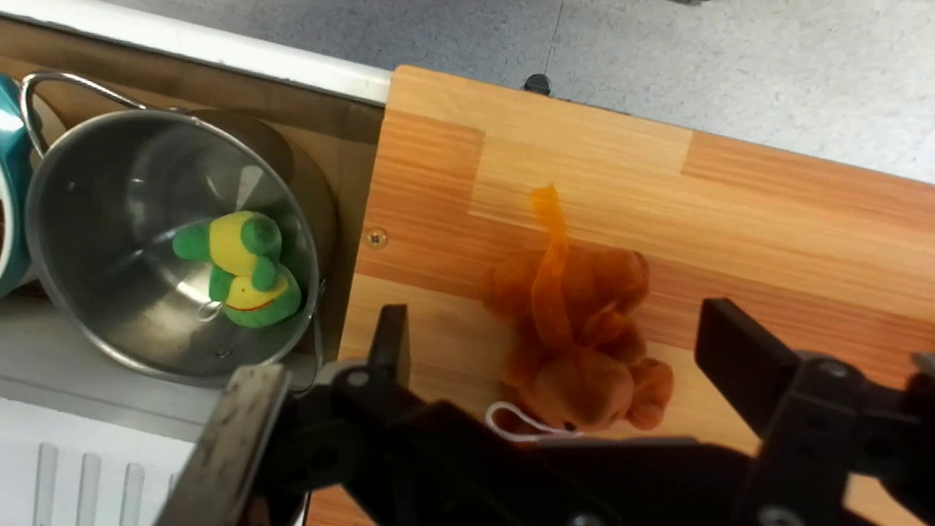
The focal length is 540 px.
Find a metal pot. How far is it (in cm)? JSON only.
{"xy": [150, 169], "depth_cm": 28.1}
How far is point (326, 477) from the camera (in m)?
0.114
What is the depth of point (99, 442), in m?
0.185
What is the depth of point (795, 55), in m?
0.697
